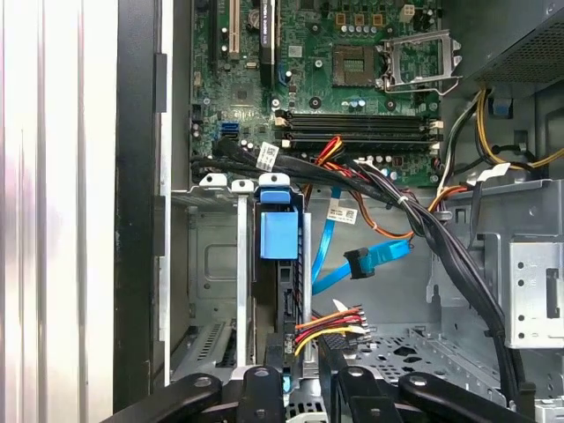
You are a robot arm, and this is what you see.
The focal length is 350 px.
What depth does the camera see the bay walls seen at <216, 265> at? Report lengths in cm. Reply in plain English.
About 34.7 cm.
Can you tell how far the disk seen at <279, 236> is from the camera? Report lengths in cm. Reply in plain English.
About 19.7 cm from the camera.
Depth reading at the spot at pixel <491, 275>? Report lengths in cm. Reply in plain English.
Depth: 26.9 cm.
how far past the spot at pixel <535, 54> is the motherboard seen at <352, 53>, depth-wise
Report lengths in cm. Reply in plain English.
Just about 7.5 cm.
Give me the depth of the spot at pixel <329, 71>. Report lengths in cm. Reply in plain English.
Maybe 34.3 cm.
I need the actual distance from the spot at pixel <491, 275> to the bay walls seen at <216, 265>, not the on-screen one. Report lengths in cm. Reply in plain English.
About 24.0 cm apart.
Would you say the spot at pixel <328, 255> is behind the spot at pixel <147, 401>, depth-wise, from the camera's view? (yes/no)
Yes
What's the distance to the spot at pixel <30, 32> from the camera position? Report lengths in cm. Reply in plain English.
The depth is 34.7 cm.
